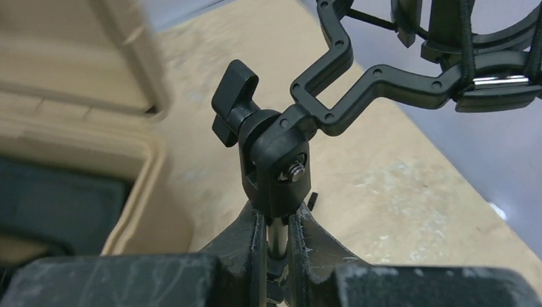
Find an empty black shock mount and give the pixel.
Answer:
(477, 48)

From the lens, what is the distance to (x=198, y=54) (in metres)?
0.50

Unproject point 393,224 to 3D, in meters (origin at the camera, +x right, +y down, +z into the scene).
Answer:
(0.141, 0.082, 0.362)

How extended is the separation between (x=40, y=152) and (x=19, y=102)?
0.152 ft

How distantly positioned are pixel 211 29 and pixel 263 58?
0.11 meters

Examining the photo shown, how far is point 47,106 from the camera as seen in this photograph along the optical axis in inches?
9.44

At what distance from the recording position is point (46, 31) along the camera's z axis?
9.10 inches

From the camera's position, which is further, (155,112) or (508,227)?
(508,227)

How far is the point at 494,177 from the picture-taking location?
37.1 centimetres

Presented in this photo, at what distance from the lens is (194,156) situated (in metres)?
0.41

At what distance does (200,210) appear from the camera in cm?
38.2

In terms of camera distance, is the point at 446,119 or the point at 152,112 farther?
the point at 446,119

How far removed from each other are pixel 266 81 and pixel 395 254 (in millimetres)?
286

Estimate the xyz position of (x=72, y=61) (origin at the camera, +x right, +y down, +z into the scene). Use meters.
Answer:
(-0.144, -0.067, 0.238)

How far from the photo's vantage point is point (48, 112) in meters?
0.24

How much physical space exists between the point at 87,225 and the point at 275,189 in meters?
0.27

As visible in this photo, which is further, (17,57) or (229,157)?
(229,157)

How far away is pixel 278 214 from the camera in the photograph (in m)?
0.12
